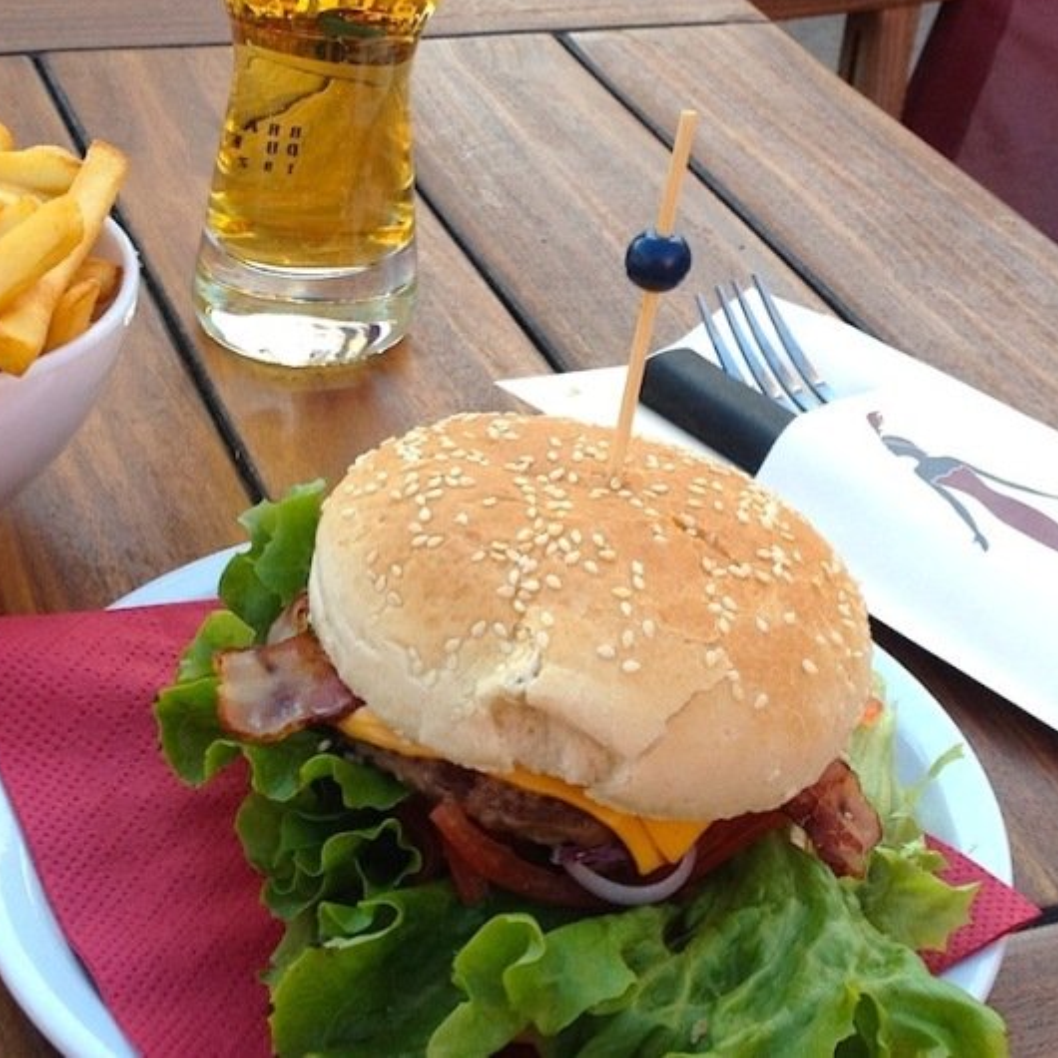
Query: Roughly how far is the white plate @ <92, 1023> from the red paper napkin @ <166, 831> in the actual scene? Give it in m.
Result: 0.060
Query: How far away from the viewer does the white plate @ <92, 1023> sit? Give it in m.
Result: 0.578
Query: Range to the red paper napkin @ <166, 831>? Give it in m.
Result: 0.629
